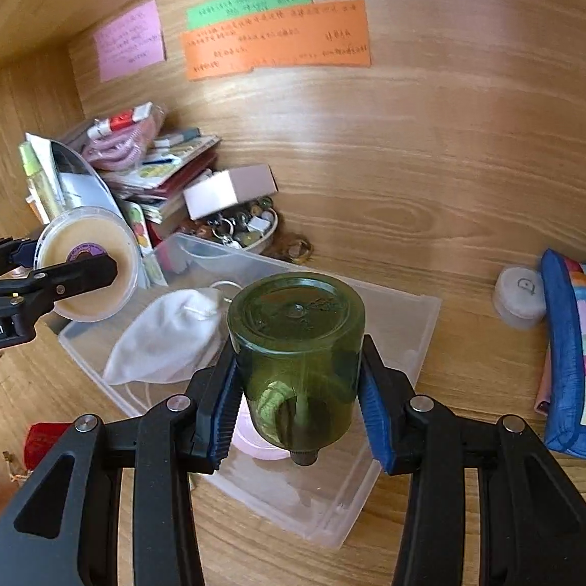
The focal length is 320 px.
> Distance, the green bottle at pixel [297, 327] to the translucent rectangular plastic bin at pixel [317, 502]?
157 mm
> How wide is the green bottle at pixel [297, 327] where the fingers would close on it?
39 mm
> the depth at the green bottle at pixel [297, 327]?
98 mm
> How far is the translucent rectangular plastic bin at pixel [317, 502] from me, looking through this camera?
169 mm
